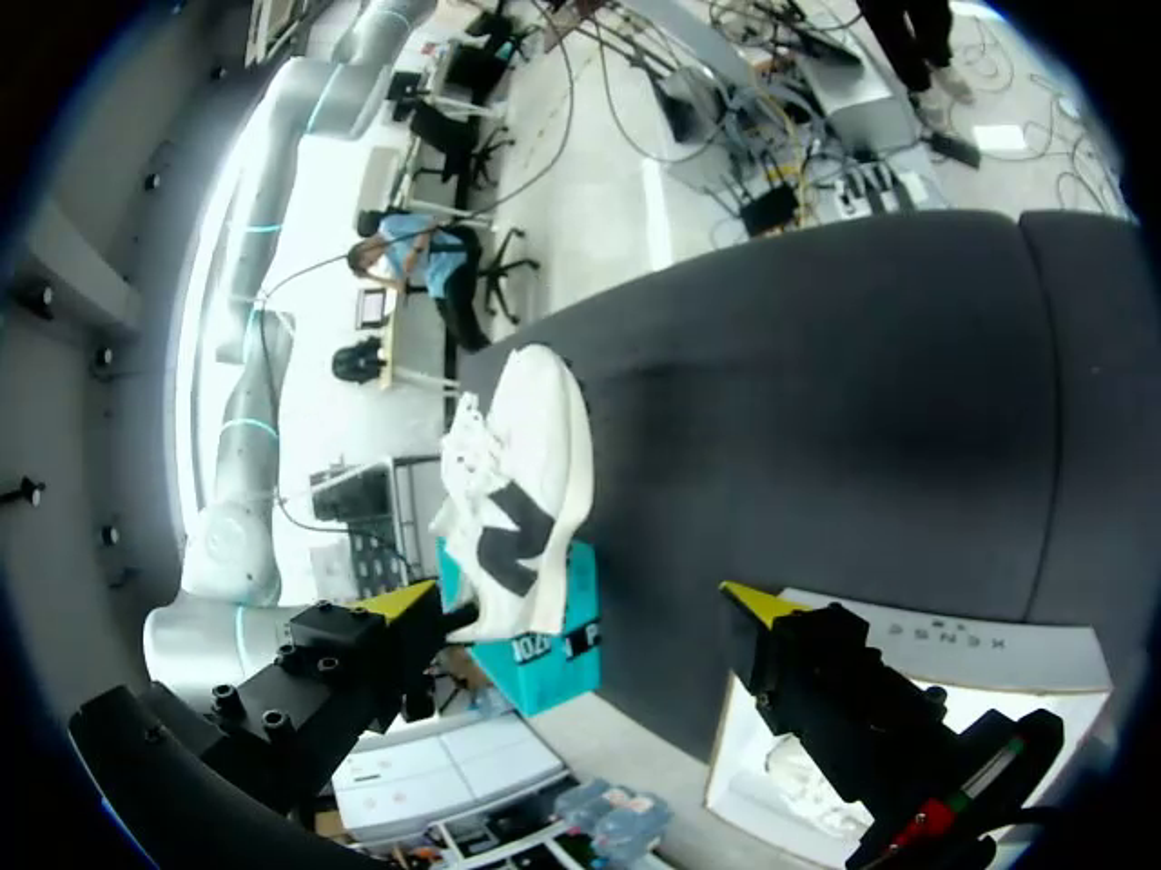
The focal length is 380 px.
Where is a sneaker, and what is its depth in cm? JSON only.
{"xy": [514, 466], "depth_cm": 30.0}
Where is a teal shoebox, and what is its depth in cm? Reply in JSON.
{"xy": [541, 671], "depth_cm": 53.1}
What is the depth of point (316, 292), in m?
2.495
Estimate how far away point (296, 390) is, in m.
2.459
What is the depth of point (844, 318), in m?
0.278
